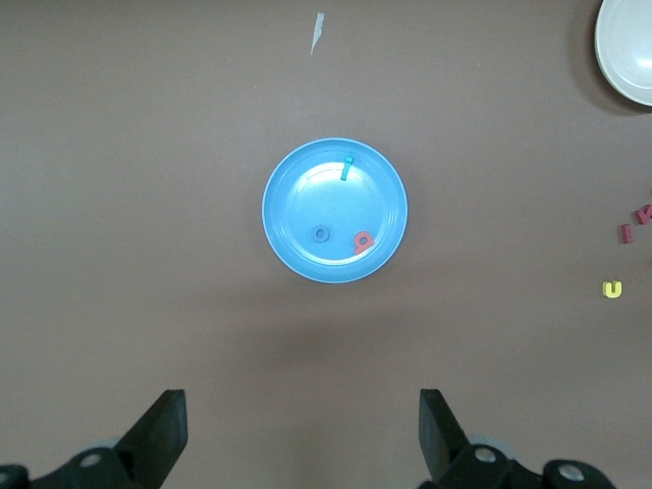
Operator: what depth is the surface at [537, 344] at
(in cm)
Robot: 60
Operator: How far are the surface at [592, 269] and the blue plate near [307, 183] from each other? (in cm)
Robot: 44
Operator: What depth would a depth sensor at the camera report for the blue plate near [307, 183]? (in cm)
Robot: 55
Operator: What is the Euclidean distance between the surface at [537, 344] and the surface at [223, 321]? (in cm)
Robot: 47
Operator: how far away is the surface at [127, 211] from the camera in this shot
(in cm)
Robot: 56
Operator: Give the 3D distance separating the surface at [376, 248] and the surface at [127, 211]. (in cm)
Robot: 36
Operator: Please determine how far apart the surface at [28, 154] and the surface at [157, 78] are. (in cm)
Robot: 21
